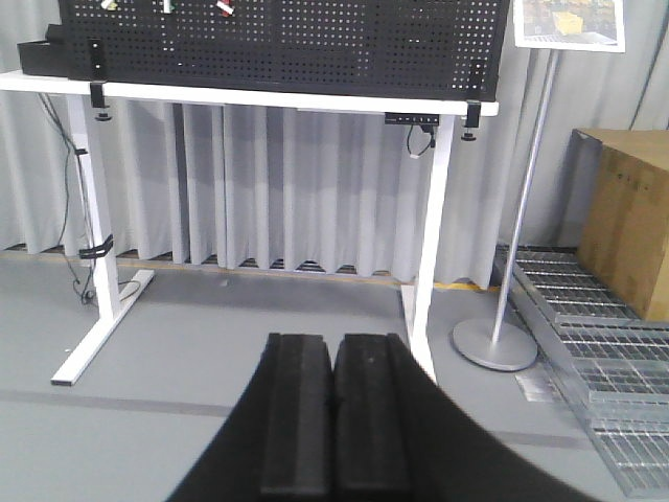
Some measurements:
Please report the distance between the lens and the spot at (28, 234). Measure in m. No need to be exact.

2.13

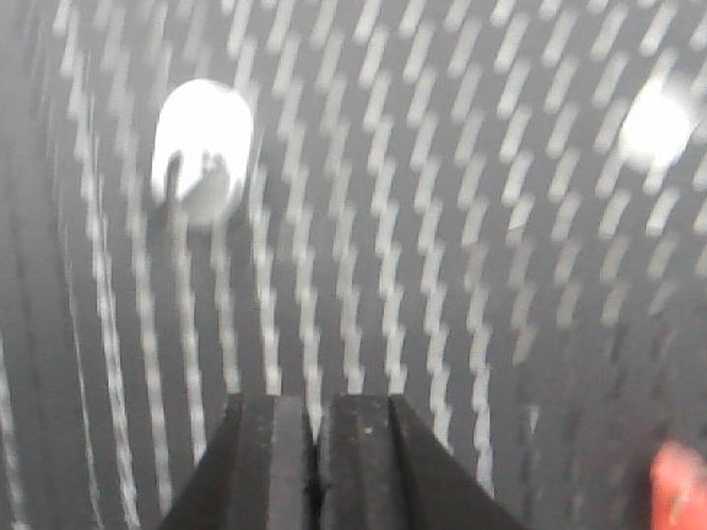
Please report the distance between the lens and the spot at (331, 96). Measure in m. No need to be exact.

0.27

